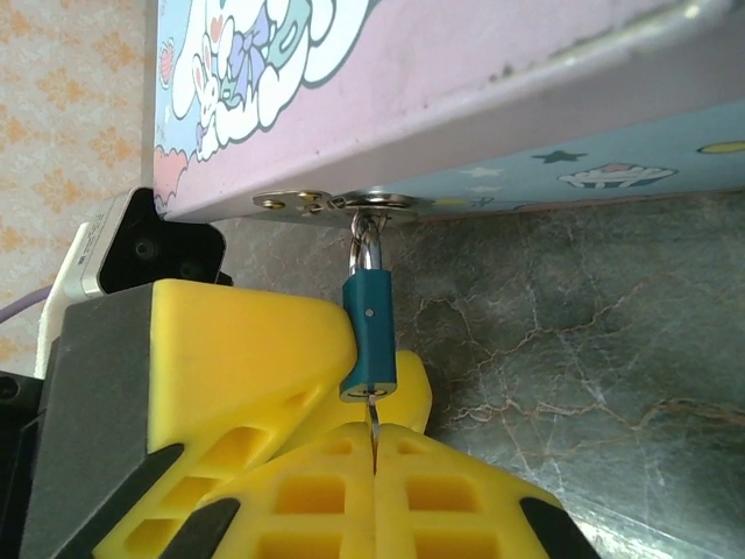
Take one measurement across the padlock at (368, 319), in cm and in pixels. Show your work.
Actual span ≈ 4.0 cm
Endpoints: (368, 213), (368, 398)
Span in pixels = 398 - 213 = 185 px
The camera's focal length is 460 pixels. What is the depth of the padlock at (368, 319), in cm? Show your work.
Distance = focal length · actual span / span in pixels = 460 · 4.0 / 185 = 9.9 cm
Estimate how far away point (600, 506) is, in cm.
10.4
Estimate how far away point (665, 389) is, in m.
0.094
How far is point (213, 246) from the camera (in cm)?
17.6
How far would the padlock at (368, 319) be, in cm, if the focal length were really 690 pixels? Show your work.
Distance = focal length · actual span / span in pixels = 690 · 4.0 / 185 = 14.9 cm
